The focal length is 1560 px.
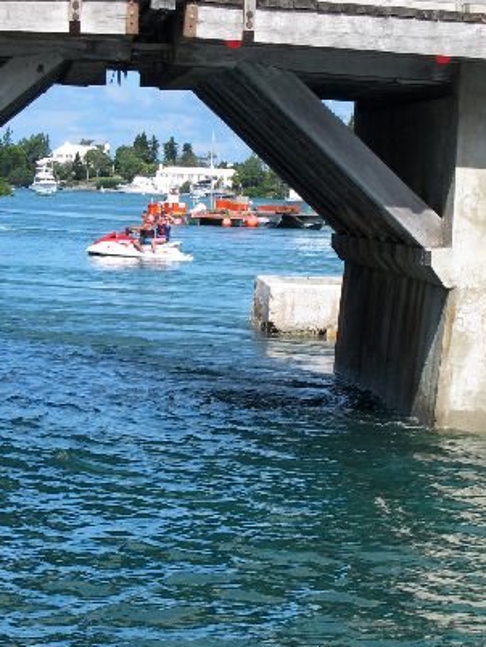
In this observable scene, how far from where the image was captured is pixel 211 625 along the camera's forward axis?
392 inches

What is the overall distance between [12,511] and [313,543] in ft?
8.52

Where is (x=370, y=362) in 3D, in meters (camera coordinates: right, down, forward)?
(1.74, 0.54, 21.47)

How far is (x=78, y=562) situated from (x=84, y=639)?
1.94 meters

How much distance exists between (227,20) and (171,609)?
7.42 metres

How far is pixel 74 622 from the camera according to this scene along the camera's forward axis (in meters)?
9.90

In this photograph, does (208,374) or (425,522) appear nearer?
(425,522)

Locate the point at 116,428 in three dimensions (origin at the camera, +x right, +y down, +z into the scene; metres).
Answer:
(-1.43, 1.19, 17.62)

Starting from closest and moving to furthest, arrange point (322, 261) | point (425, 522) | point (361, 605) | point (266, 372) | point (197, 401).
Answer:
point (361, 605) → point (425, 522) → point (197, 401) → point (266, 372) → point (322, 261)

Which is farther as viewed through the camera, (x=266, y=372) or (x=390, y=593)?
(x=266, y=372)

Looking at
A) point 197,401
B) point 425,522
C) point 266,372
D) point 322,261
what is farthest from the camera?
point 322,261

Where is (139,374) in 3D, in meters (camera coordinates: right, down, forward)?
(-1.54, 0.75, 23.08)

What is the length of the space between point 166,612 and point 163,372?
43.3 feet

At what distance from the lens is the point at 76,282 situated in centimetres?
4712

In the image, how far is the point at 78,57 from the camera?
1729 centimetres

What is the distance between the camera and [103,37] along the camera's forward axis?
16499mm

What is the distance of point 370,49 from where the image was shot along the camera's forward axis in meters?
16.0

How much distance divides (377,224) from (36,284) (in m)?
27.9

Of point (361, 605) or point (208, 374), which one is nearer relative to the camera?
point (361, 605)

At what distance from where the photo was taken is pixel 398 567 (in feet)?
38.5

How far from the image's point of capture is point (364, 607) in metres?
10.6

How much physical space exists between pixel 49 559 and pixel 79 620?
160 centimetres

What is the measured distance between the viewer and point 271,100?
17.0 meters
